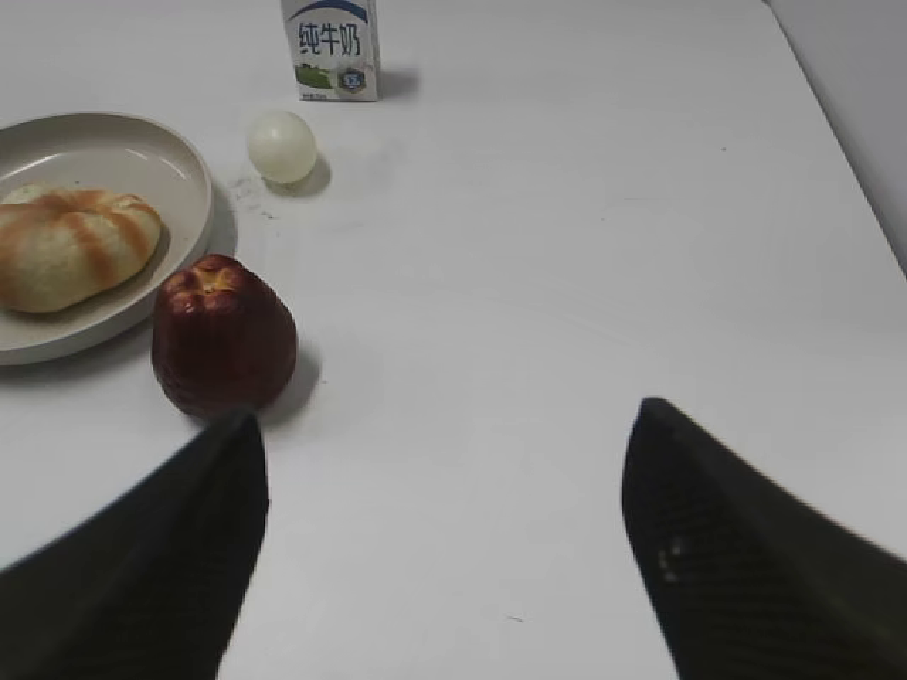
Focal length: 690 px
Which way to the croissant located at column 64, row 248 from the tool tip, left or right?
left
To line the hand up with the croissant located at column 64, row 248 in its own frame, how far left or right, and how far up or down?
226 millimetres left, 65 millimetres down
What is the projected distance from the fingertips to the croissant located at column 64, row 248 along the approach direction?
307 millimetres
